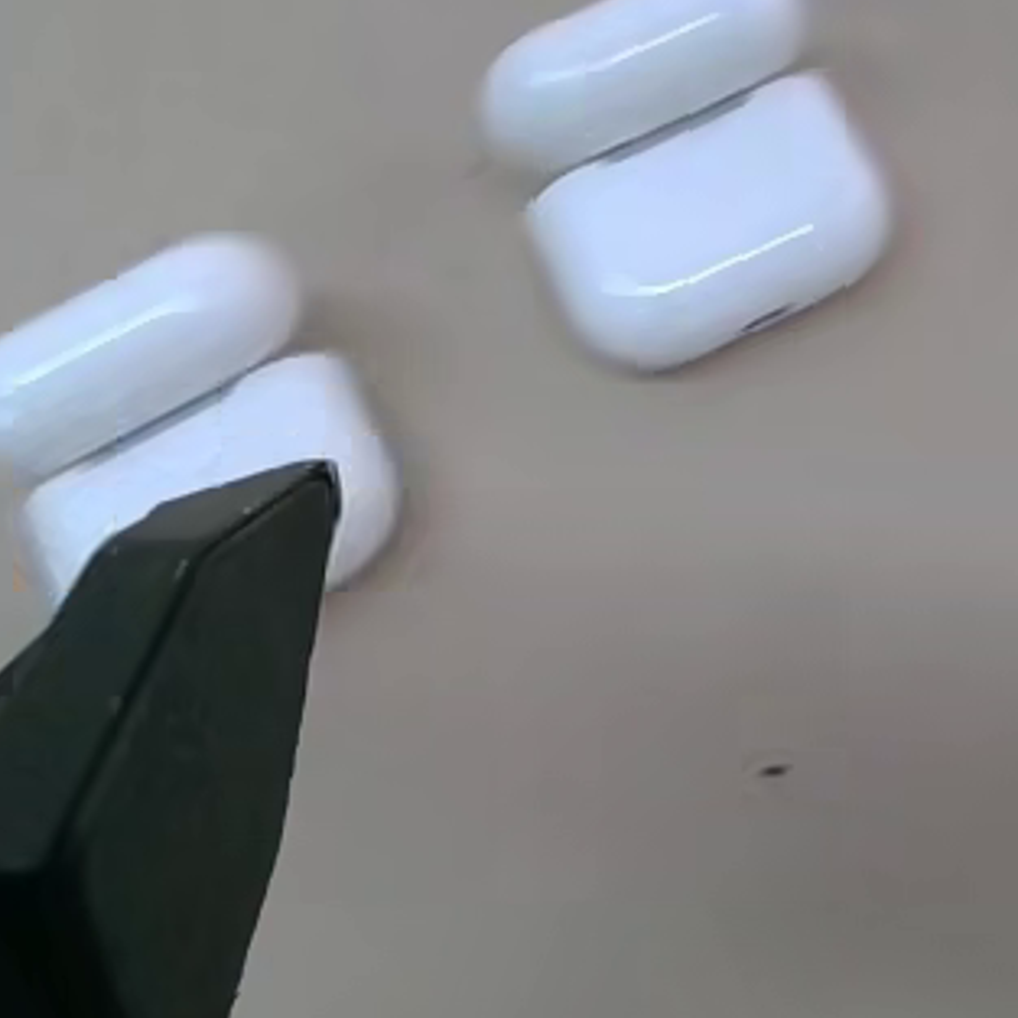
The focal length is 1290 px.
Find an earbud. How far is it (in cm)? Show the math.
Location: (713, 206)
Opposite edges: (528, 232), (835, 98)
Span in pixels = √((835 − 528)² + (232 − 98)²) = 335 px
Actual span ≈ 4.9 cm
Distance from the camera = focal length × actual span / span in pixels = 1290 × 4.9 / 335 = 18.9 cm
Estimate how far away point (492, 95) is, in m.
0.186
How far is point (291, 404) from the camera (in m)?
0.180
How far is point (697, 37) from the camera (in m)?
0.183
